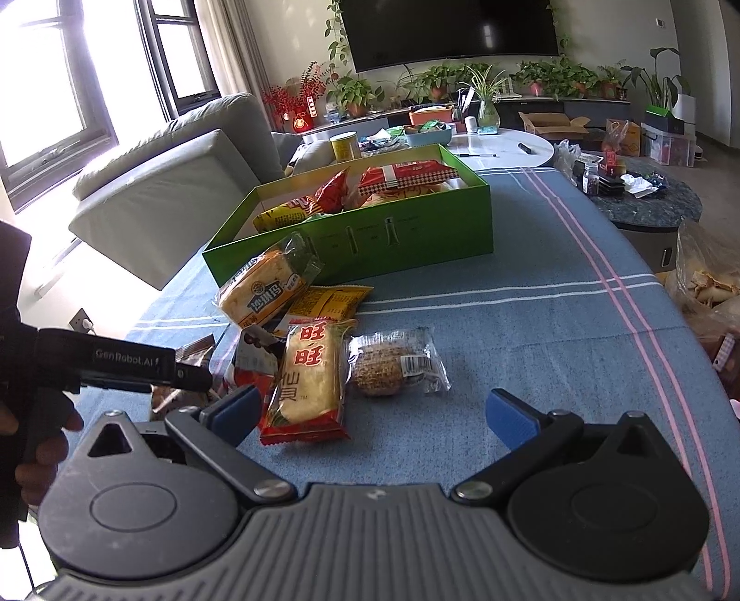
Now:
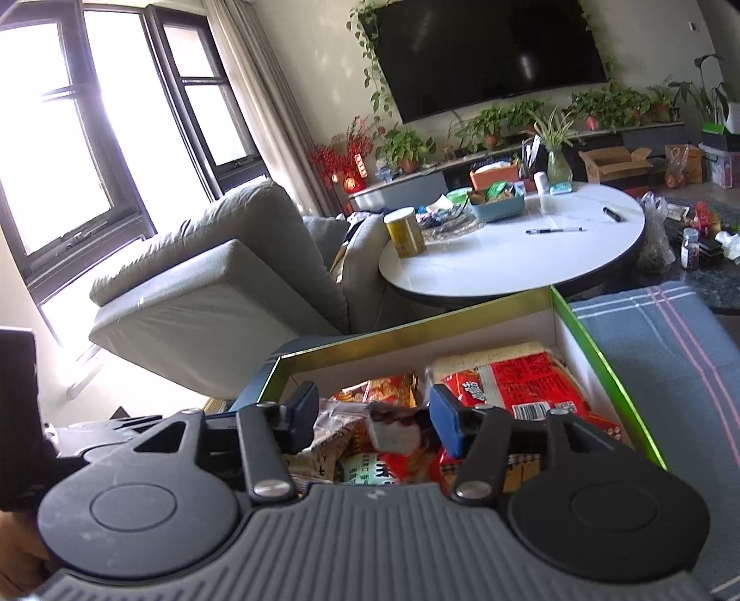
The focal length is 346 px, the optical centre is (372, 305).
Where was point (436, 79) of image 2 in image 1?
[393, 35]
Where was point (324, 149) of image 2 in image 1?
[278, 90]
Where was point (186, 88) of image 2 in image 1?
[159, 26]
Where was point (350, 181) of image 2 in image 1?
[300, 121]
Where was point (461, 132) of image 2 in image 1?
[409, 84]
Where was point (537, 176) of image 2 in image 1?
[467, 119]
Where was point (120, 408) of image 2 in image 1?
[82, 310]
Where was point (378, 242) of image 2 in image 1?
[323, 158]
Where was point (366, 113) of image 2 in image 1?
[322, 60]
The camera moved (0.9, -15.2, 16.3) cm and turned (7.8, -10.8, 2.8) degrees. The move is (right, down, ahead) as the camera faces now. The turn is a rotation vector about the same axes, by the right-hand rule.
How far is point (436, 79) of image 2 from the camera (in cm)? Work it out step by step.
Match in image 1: (393, 35)
Lens distortion: too large to triangulate
Depth ≈ 194.2 cm
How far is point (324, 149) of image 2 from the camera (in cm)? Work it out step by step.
Match in image 1: (278, 90)
Lens distortion: too large to triangulate
Depth ≈ 227.9 cm
